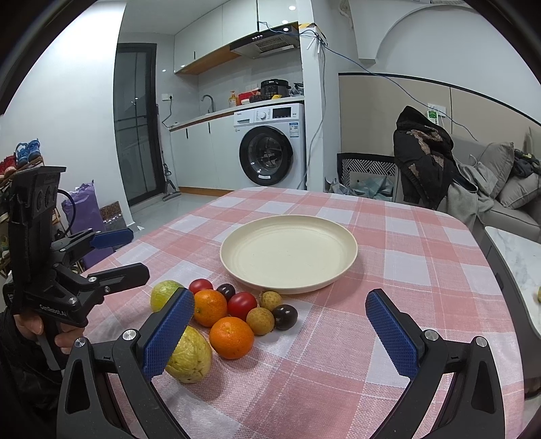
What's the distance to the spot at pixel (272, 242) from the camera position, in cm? 34.2
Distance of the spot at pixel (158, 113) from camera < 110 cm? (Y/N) N
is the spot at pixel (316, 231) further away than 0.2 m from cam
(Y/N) Y
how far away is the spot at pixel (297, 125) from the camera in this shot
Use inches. 51.1
